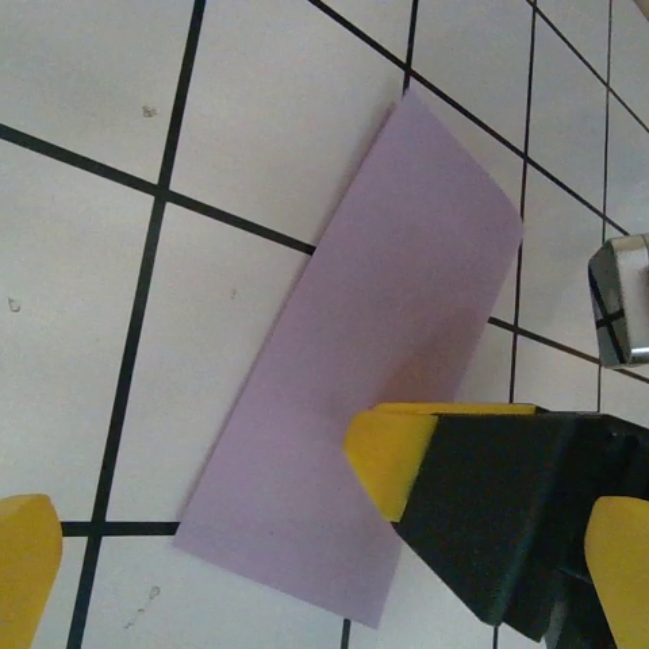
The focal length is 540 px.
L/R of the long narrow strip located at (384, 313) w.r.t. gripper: right
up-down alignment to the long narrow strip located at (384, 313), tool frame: down by 2.1 centimetres
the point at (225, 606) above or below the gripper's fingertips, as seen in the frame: below
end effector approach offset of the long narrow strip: 13.4 centimetres
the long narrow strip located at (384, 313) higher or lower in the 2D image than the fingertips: higher
